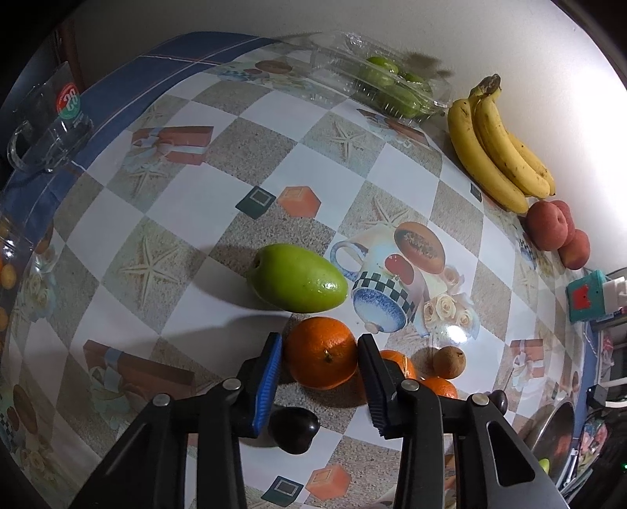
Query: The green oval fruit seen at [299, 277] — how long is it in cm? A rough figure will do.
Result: 5cm.
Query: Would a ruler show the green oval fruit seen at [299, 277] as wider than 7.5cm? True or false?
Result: False.
